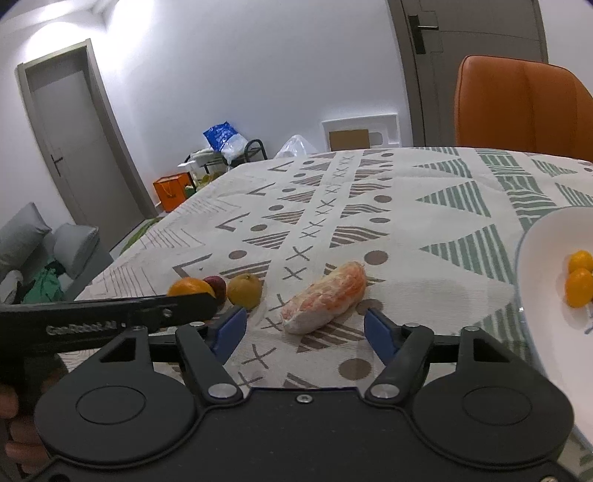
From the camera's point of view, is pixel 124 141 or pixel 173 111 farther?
pixel 124 141

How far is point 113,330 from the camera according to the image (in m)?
0.095

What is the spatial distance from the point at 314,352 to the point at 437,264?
0.108 meters

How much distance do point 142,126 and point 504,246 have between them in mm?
2772

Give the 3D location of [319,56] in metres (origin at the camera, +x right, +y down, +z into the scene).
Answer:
(0.086, -1.084, 1.323)

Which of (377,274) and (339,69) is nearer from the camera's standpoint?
(377,274)

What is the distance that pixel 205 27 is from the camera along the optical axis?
1364mm

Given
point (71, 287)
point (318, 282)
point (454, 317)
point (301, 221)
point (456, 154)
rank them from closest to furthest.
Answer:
1. point (454, 317)
2. point (318, 282)
3. point (301, 221)
4. point (456, 154)
5. point (71, 287)

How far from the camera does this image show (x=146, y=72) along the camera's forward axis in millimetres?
1710

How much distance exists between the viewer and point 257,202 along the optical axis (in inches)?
13.83

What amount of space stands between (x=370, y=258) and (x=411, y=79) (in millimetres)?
1461

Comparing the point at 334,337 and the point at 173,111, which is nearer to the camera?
the point at 334,337

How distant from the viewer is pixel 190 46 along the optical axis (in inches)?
58.51

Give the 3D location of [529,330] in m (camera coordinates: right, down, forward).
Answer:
(0.101, 0.038, 0.089)

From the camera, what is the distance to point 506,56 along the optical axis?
898 mm

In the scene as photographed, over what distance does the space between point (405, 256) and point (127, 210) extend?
2841 millimetres

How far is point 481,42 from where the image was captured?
0.919 m

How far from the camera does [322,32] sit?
122.2 centimetres

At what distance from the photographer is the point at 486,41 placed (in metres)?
0.901

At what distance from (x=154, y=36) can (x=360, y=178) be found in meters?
2.304

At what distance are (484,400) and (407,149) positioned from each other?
0.399m

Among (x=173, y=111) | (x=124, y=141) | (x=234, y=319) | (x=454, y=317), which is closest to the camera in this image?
(x=234, y=319)

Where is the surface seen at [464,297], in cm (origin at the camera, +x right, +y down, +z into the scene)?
(10.5, 3.4, 15.8)
